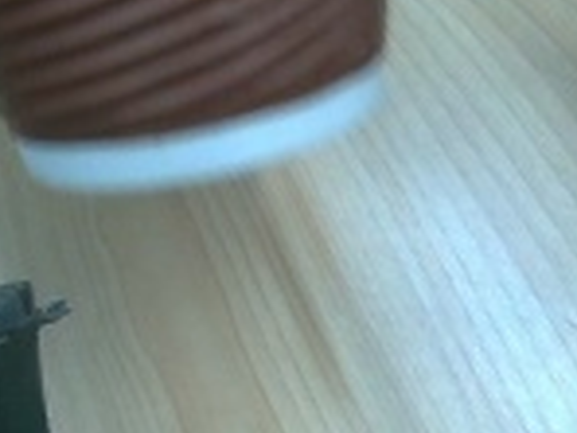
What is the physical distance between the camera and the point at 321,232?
206 mm

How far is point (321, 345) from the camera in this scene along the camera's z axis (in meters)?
0.191

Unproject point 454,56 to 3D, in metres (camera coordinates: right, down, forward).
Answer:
(0.044, -0.042, 0.229)

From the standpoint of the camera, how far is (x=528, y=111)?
0.218 m

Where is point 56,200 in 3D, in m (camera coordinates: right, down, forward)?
(-0.059, -0.004, 0.219)

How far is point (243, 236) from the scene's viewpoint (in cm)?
20.8

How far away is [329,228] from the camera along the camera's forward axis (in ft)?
0.676

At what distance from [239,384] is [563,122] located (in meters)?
0.104

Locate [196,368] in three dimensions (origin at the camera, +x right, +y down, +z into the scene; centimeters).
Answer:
(-2.1, 3.5, 19.1)

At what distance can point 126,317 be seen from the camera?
0.199m

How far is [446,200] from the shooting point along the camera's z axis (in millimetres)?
206

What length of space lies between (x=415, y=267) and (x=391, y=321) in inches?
0.59

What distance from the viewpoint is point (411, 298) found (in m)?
0.194

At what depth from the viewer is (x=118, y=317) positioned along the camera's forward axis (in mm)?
200
